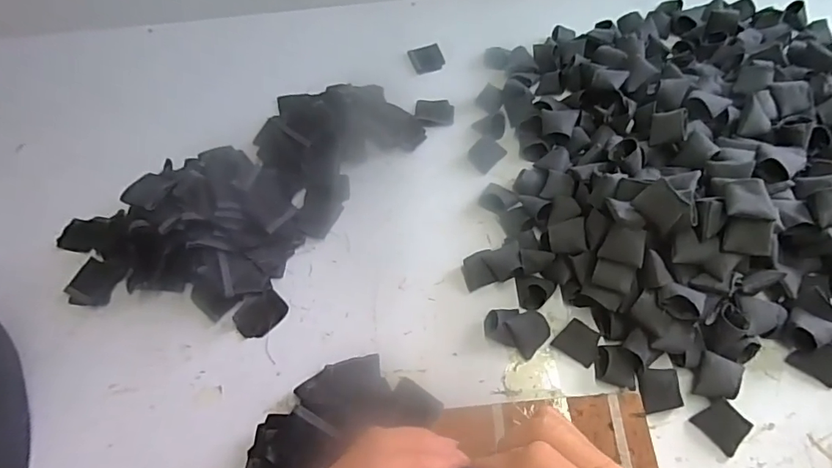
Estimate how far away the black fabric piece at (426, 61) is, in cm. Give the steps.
Endpoints: (410, 64), (443, 54)
Physical size ≈ 5.0 cm
Apparent size = sqrt((443 - 410)^2 + (64 - 54)^2) = 34 px
Focal length ≈ 490 px
Depth = focal length * physical size / apparent size = 490 * 5.0 / 34 = 72.1 cm
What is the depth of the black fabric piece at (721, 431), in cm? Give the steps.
Endpoints: (691, 416), (733, 456)
Physical size ≈ 5.2 cm
Apparent size = sqrt((733 - 691)^2 + (456 - 416)^2) = 58 px
Depth = focal length * physical size / apparent size = 490 * 5.2 / 58 = 43.9 cm
